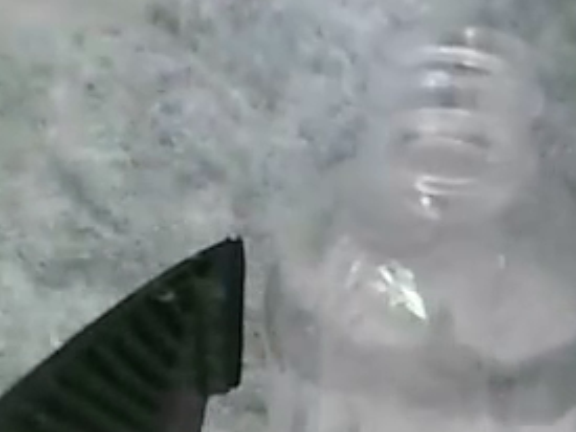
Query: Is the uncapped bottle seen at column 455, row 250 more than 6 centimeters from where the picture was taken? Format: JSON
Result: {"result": true}
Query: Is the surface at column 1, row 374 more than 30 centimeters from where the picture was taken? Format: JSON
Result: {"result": false}
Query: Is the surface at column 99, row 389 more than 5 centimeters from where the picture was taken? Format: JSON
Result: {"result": true}
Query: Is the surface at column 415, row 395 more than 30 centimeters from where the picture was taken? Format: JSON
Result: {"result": false}
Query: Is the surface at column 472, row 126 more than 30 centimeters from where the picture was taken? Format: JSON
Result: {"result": false}
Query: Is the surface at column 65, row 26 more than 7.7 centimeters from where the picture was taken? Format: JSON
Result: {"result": true}
